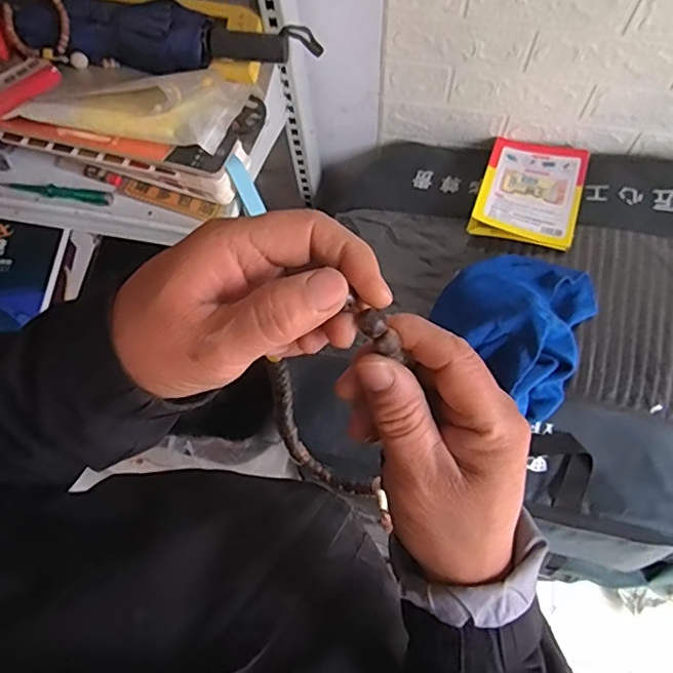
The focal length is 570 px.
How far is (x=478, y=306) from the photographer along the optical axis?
2.494 feet

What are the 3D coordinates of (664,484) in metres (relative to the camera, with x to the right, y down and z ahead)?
(0.403, 0.182, 0.699)

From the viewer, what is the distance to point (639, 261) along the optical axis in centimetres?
80.5

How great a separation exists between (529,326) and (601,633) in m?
1.070

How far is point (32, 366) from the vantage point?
0.277 metres

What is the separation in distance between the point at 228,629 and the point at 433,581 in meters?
0.110

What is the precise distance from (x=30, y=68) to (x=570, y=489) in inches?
32.66

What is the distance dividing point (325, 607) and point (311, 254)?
0.231 metres

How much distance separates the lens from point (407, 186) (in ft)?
3.098

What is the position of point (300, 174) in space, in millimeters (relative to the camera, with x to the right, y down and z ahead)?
(-65, -290, 1022)

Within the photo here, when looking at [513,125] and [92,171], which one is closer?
[92,171]

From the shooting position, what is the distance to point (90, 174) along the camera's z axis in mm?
699

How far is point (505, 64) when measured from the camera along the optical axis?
2.635 ft

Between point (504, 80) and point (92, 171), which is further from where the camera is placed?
point (504, 80)

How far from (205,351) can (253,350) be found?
0.020 meters

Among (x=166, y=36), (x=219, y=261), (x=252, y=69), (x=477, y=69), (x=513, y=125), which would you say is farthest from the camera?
(x=513, y=125)

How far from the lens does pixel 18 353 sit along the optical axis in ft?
0.933

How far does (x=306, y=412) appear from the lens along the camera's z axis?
0.809 m

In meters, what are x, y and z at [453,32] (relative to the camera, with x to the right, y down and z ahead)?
(0.159, -0.412, 0.769)

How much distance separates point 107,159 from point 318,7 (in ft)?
1.165

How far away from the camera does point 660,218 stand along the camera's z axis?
2.723 feet

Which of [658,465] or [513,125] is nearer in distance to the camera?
[658,465]

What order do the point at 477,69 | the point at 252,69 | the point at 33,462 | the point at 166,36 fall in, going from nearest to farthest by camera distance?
the point at 33,462
the point at 166,36
the point at 252,69
the point at 477,69
